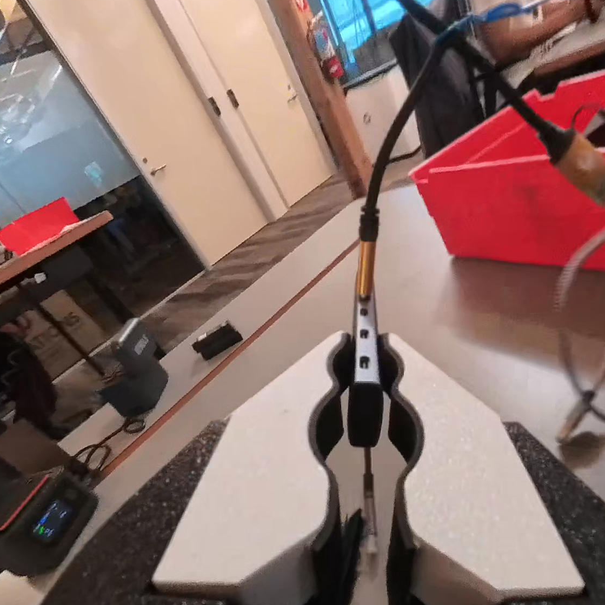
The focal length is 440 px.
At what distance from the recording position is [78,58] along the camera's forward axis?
156.11 inches

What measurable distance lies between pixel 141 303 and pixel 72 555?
3.94 meters

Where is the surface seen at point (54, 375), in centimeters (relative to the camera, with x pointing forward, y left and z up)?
(368.2, 189.9, -64.2)

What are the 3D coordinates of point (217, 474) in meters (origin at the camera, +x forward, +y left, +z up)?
(0.080, 0.016, -0.033)

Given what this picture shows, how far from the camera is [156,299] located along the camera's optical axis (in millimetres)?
4207

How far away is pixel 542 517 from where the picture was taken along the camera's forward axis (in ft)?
0.21

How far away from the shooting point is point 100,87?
159.44 inches

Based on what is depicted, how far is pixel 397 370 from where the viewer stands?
0.363 feet

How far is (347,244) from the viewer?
72.3 centimetres

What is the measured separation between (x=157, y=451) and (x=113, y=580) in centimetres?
41.7

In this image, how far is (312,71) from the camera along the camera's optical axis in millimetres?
3684

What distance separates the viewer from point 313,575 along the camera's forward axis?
0.07m

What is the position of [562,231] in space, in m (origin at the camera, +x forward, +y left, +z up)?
(0.352, -0.218, 0.056)

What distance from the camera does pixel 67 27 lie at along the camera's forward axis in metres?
3.94

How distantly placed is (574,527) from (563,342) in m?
0.28
